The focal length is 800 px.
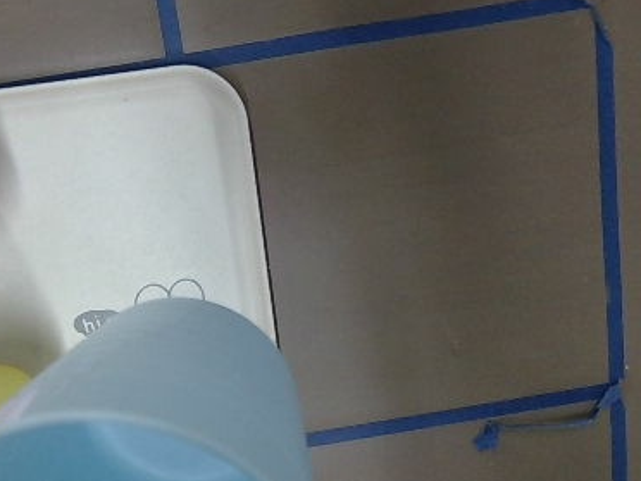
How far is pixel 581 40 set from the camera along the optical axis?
0.465 m

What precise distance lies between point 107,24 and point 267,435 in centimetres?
34.2

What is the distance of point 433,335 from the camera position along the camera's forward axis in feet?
1.628

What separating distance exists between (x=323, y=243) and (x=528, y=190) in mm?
125

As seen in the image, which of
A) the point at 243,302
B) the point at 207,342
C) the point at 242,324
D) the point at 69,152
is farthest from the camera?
the point at 243,302

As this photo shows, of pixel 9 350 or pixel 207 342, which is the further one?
pixel 9 350

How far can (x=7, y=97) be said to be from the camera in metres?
0.431

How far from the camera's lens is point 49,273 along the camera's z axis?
1.500ft

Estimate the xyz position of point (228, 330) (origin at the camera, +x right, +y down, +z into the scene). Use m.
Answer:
(-0.022, 0.021, 0.187)

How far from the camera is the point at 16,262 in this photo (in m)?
0.453

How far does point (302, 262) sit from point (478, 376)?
134 millimetres

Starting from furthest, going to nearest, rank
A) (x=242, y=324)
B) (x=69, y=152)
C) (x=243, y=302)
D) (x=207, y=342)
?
(x=243, y=302) → (x=69, y=152) → (x=242, y=324) → (x=207, y=342)

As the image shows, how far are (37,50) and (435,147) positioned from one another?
0.756 feet

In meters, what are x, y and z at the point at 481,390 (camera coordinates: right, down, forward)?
(0.100, 0.094, 0.509)

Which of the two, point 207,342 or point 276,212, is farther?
point 276,212

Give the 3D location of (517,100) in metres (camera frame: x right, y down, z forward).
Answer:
(0.112, -0.080, 0.469)

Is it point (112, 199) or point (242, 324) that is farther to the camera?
point (112, 199)

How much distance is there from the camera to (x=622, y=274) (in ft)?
1.646

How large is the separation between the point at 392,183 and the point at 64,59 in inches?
7.80

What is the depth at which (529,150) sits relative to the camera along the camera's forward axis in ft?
1.564

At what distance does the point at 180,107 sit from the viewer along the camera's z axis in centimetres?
44.4

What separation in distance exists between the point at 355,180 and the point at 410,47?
0.263 ft

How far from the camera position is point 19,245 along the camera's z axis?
1.480ft
